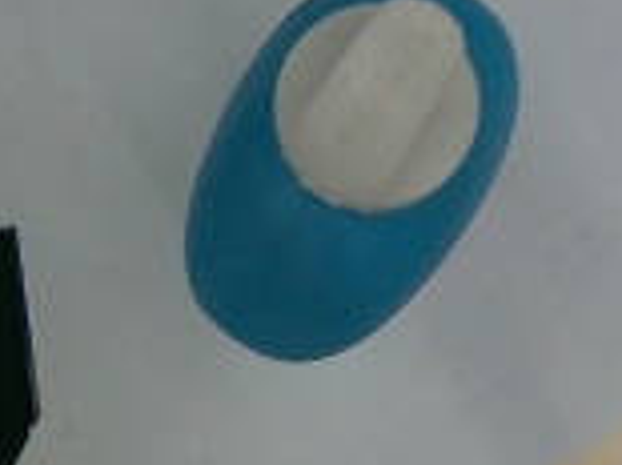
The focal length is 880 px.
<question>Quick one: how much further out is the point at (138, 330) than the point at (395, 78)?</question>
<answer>20 cm</answer>
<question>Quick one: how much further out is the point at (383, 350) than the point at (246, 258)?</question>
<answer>17 cm</answer>
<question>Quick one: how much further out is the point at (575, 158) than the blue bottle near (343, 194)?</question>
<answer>19 cm</answer>
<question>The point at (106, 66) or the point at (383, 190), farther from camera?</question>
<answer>The point at (106, 66)</answer>
